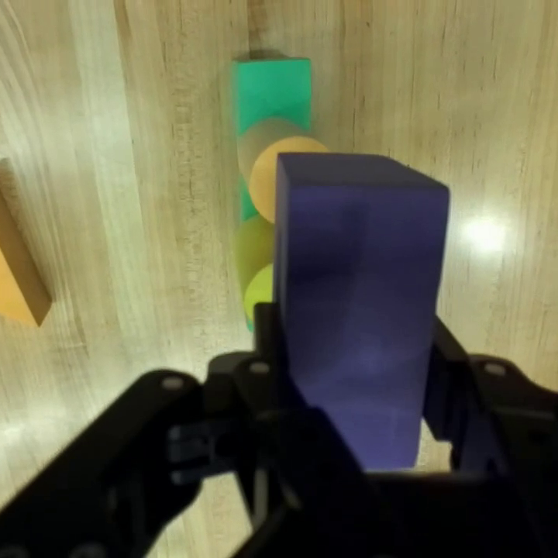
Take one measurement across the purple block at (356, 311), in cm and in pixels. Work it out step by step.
True size ≈ 3.9 cm
Opposite edges: (280, 309), (435, 315)
Size in the image = √((435 - 280)² + (315 - 309)²) = 155 px
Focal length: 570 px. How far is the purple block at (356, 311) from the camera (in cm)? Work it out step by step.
Depth = focal length · true size / size in the image = 570 · 3.9 / 155 = 14.3 cm
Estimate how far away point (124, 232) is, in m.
0.394
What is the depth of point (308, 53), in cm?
36.0
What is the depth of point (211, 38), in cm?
35.3
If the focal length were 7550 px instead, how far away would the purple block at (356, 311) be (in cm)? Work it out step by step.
Depth = focal length · true size / size in the image = 7550 · 3.9 / 155 = 190.0 cm
